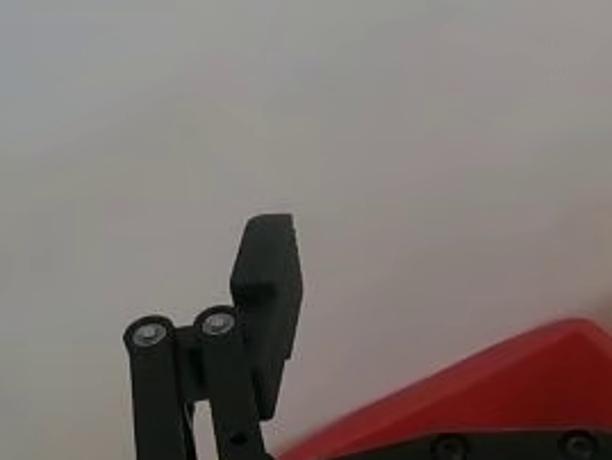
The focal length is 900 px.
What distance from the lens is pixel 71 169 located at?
1.074ft

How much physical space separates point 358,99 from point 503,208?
0.350 feet

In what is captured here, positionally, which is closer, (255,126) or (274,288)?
(274,288)

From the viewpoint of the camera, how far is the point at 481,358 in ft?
1.487

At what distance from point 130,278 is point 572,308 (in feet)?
0.790

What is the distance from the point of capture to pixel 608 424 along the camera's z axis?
443 millimetres

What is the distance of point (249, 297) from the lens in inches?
6.46

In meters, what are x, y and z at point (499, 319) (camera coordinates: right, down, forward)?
(0.099, 0.046, 0.457)

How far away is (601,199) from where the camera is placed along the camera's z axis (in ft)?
1.464

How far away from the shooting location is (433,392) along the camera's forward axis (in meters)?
0.438

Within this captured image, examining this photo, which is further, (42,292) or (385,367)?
(385,367)

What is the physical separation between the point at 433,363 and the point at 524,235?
0.255 feet

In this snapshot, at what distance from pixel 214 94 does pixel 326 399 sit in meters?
0.166

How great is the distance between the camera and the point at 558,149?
416 mm

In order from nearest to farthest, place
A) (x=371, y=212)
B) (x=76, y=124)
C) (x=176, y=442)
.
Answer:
(x=176, y=442) → (x=76, y=124) → (x=371, y=212)

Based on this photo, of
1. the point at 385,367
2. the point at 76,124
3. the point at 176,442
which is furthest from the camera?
the point at 385,367

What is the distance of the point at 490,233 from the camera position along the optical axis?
425mm

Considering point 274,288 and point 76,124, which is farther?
point 76,124

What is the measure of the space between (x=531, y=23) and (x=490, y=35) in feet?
0.068

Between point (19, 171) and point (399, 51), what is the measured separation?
0.143 m

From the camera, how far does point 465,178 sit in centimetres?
40.1

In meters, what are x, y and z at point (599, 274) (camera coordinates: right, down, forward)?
(0.159, 0.025, 0.474)

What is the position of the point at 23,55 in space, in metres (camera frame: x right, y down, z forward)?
(-0.088, -0.056, 0.301)
